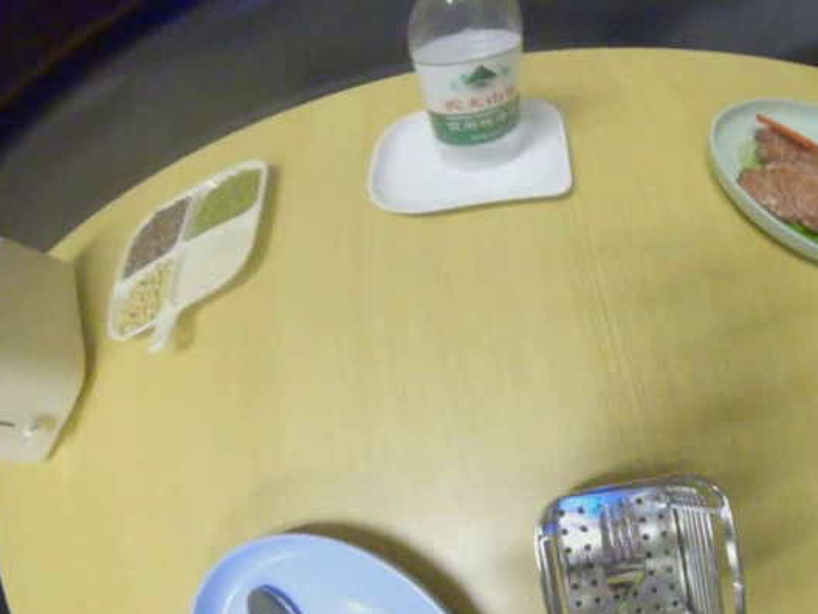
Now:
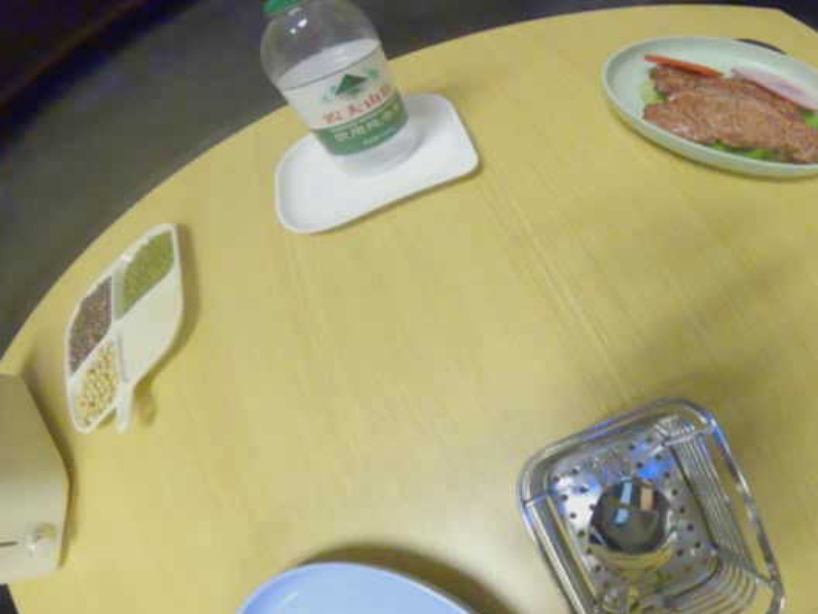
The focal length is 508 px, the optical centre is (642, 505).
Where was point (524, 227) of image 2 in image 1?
[597, 263]
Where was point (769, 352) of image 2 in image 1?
[786, 435]
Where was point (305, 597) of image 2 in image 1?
[291, 563]
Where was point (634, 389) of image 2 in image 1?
[653, 445]
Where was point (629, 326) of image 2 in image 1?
[666, 383]
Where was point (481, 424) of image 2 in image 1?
[502, 442]
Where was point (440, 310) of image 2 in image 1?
[495, 325]
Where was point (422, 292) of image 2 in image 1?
[483, 302]
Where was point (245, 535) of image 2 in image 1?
[245, 489]
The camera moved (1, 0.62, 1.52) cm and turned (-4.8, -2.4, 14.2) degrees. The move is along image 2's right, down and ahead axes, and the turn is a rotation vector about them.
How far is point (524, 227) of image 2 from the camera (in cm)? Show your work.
In image 1: (597, 263)
Lens distortion: too large to triangulate
Estimated depth ≈ 26.7 cm
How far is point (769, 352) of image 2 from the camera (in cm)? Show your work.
In image 1: (786, 435)
Lens distortion: too large to triangulate
Estimated depth ≈ 28.9 cm
